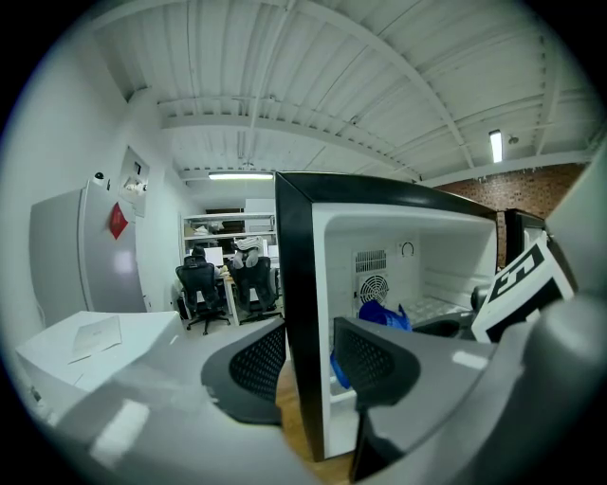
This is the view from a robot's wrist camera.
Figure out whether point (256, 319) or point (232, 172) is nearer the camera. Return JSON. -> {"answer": "point (256, 319)"}
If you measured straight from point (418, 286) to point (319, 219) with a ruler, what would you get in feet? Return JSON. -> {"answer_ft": 1.4}
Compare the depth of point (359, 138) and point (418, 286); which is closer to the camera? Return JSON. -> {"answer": "point (418, 286)"}
